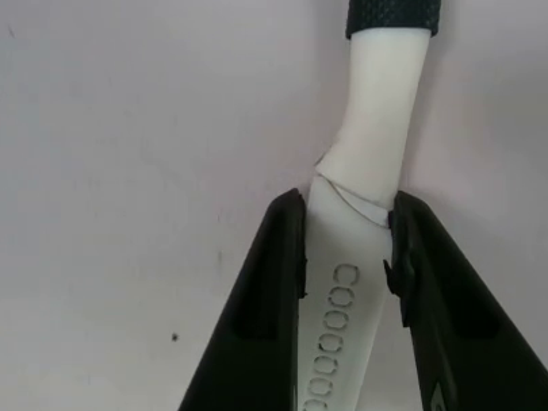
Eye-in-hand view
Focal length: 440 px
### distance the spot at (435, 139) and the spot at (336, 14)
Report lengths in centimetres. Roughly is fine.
4

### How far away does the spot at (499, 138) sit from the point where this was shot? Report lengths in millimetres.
121

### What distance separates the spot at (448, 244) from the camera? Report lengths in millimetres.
98

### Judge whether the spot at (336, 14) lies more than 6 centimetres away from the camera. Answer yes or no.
yes

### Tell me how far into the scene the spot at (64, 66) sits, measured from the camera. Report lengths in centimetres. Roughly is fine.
13

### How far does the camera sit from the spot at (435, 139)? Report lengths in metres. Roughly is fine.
0.12

